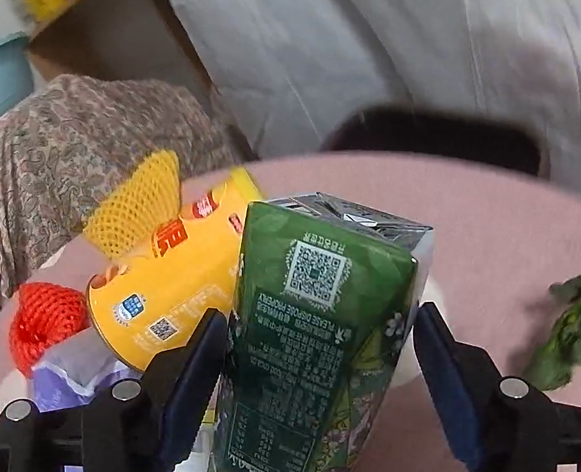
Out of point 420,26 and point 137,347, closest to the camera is point 137,347.
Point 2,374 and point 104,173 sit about 17.6in from each other.
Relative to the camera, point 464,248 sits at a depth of 7.6in.
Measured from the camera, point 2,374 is 11.9in away.
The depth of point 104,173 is 26.2in.
